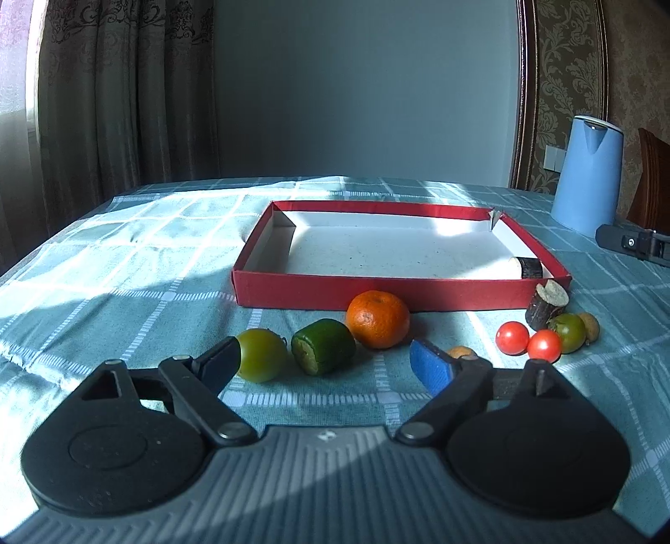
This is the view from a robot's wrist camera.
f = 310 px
(1) Estimate depth: the orange.
a) 121 mm
b) 204 mm
Solution: b)
(2) Given the small green tomato and the checked tablecloth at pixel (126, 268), return the one closer to the camera.
a) the checked tablecloth
b) the small green tomato
Solution: b)
(3) depth from camera for the red tray
a) 206 mm
b) 343 mm
c) 945 mm
d) 569 mm
Solution: b)
(4) Before I do anything, I need to know how wide the orange is.
a) 12 mm
b) 24 mm
c) 87 mm
d) 45 mm
Solution: d)
